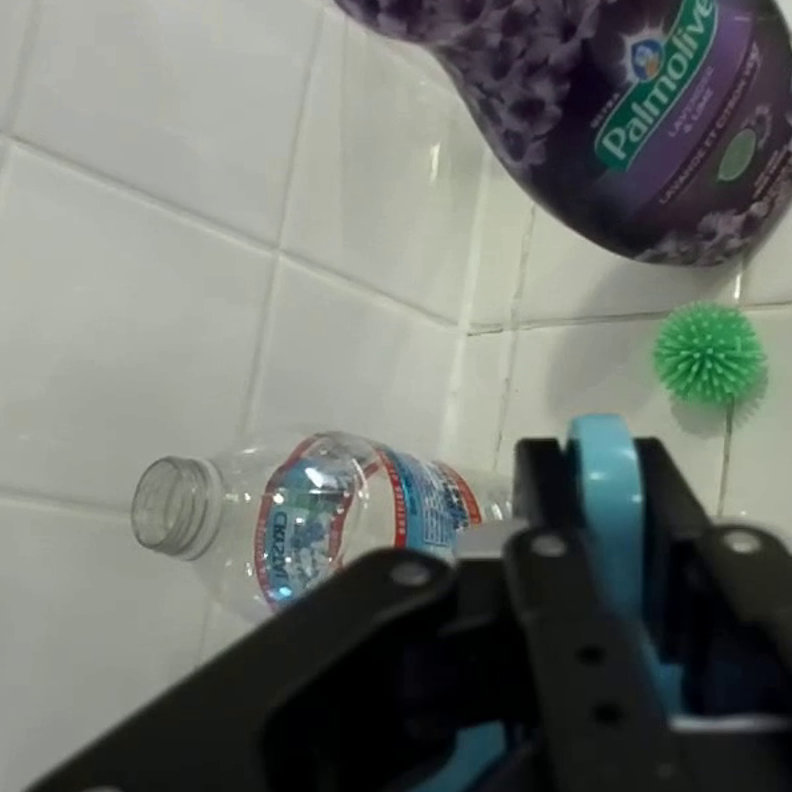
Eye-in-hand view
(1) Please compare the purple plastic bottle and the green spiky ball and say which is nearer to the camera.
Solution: the purple plastic bottle
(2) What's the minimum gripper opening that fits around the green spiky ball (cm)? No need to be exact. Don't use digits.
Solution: four centimetres
